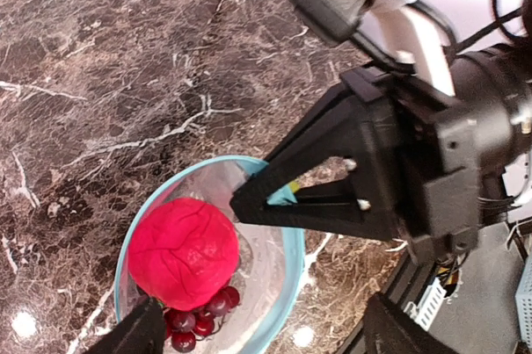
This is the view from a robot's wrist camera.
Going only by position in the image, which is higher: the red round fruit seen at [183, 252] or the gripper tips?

the red round fruit seen at [183, 252]

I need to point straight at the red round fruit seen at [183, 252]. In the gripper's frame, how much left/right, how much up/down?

left 0.042 m / down 0.022 m

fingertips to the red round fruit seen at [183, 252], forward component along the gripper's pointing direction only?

about 0.053 m

